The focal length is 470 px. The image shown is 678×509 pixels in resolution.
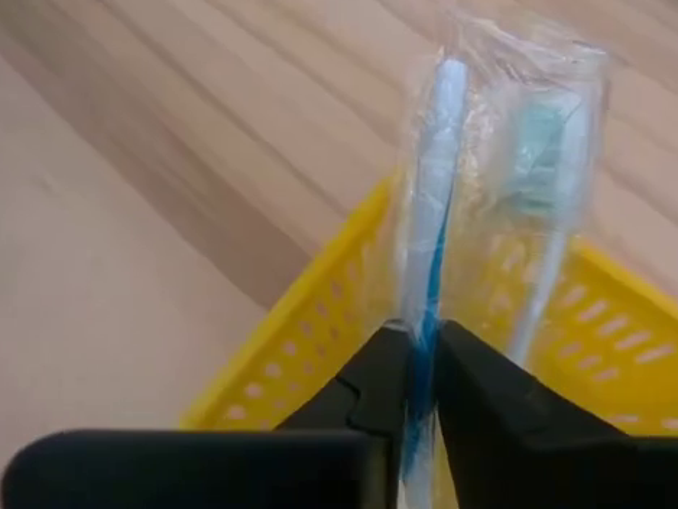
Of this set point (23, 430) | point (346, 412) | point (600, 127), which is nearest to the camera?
point (346, 412)

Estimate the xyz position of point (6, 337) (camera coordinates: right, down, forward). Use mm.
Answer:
(-117, 29, 176)

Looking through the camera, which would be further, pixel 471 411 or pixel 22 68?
pixel 22 68

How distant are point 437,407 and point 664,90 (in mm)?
204

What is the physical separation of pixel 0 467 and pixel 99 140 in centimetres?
12.4

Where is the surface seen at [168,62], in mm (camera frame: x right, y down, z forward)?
(-75, -86, 217)

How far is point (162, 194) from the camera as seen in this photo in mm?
194

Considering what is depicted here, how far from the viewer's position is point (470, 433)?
0.239 feet

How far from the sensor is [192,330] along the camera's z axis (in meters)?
0.17

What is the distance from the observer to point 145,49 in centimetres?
22.0

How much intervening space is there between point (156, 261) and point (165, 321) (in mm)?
24

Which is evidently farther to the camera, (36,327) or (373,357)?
(36,327)

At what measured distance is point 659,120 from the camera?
0.20 metres

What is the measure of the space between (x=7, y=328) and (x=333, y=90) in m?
0.15

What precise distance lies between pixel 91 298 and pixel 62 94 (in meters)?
0.10

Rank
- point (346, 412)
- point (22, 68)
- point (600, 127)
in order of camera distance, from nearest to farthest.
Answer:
point (346, 412) → point (600, 127) → point (22, 68)

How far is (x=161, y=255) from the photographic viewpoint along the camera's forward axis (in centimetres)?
18.5

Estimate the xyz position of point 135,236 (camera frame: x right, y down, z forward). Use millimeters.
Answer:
(-78, -7, 188)

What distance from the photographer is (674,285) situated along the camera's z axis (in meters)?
0.17

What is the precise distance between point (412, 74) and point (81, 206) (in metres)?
0.15

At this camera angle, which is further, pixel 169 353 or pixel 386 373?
pixel 169 353

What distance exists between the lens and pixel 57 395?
0.552 ft

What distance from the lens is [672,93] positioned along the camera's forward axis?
206mm
